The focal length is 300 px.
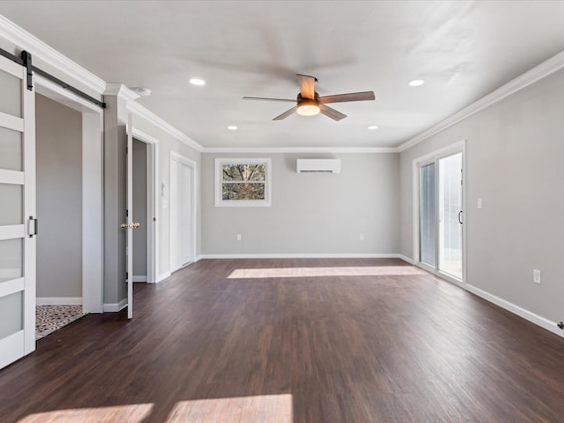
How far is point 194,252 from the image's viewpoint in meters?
6.41

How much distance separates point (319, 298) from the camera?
375 cm

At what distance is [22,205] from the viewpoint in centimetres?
237

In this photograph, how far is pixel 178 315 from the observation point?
325cm

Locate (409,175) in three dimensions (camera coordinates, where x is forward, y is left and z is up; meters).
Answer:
(6.05, -2.59, 0.72)

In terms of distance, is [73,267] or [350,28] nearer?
[350,28]

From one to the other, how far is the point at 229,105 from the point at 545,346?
158 inches

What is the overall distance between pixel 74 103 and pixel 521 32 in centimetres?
389

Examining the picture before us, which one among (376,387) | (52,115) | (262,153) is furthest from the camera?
(262,153)

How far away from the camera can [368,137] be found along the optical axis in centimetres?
569

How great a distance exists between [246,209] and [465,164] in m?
4.31

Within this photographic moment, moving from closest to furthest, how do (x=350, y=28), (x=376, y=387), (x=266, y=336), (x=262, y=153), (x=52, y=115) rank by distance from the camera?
(x=376, y=387), (x=350, y=28), (x=266, y=336), (x=52, y=115), (x=262, y=153)

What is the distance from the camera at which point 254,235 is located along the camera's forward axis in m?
6.77

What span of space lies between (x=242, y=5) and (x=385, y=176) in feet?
17.6

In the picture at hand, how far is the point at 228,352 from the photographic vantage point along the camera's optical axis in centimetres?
239

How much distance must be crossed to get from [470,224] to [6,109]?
16.0 ft

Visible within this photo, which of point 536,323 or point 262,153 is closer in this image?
point 536,323

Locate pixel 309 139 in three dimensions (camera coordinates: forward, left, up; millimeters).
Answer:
(5850, -541, 1394)

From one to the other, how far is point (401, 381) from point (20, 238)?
288cm

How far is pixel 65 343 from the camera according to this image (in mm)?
2627

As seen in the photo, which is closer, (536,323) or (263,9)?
(263,9)

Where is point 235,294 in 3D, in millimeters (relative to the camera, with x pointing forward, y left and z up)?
(3982, 599, -1080)

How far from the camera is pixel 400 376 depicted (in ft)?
6.52
